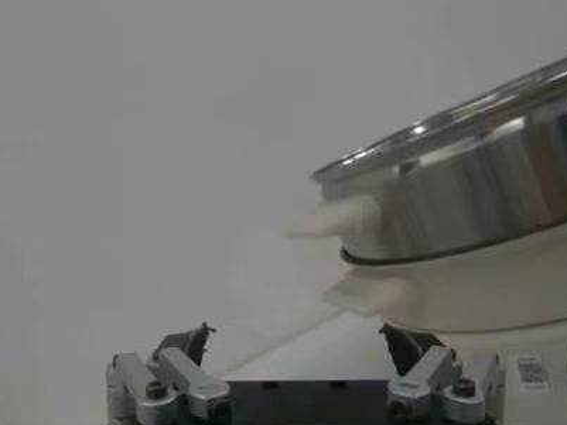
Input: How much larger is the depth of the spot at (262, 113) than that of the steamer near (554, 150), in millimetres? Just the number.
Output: 409
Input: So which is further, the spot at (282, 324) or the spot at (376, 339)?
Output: spot at (282, 324)
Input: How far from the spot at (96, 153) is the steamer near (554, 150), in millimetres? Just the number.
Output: 520
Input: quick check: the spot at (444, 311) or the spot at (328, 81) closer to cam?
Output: spot at (444, 311)
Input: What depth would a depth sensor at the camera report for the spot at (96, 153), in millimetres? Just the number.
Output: 592
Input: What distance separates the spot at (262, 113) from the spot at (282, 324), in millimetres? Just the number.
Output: 299
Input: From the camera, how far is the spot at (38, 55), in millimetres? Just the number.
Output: 565
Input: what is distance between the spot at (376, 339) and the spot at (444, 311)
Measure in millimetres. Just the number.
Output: 301
